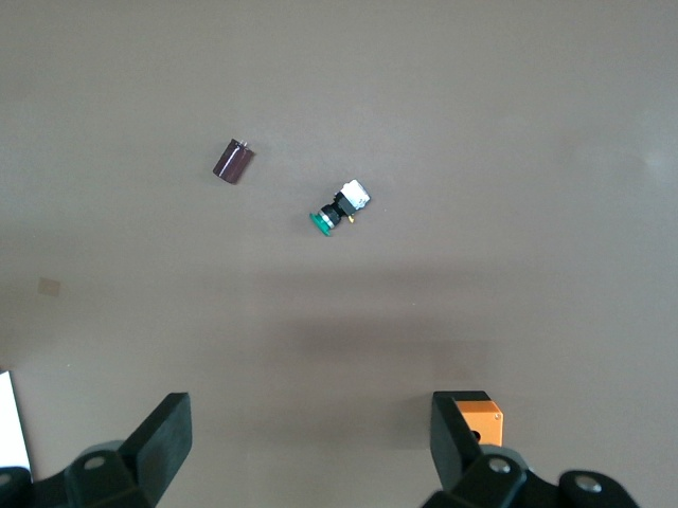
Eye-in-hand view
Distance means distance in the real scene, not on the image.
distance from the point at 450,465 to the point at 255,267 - 469 mm
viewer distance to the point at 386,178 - 548 mm
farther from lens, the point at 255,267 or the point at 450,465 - The point at 255,267
